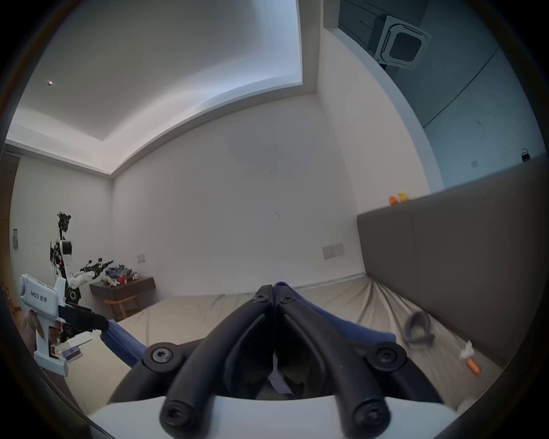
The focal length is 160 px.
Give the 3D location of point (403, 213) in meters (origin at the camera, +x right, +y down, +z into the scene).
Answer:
(0.561, -0.028, 0.562)

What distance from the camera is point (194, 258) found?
1.467 m

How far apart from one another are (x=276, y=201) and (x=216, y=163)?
734 mm

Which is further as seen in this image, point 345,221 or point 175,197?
point 175,197

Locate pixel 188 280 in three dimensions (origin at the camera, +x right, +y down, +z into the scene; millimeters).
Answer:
(-893, 630, 1463)

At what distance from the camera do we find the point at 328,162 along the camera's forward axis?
133.1 cm

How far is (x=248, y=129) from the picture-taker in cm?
148.2

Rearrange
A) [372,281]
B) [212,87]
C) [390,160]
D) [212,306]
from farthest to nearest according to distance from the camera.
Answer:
[212,87] > [212,306] > [372,281] > [390,160]

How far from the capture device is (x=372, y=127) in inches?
27.75

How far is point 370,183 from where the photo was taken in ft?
3.062

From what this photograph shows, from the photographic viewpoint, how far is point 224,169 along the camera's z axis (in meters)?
1.488

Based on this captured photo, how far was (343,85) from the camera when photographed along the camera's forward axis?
31.12 inches

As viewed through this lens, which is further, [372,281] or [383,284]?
[372,281]

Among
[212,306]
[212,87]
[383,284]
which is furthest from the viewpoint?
[212,87]

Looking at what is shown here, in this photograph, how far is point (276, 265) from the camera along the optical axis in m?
1.344

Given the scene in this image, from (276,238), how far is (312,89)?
1590mm

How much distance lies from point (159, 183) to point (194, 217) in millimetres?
732

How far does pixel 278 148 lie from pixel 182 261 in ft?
4.902

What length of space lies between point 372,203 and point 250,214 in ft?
3.234

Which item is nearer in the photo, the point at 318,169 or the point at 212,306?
the point at 212,306

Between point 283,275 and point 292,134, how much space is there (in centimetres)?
128.7

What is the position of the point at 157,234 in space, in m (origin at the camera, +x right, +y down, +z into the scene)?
(-1.357, 0.170, 1.570)

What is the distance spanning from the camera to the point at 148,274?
5.121 ft
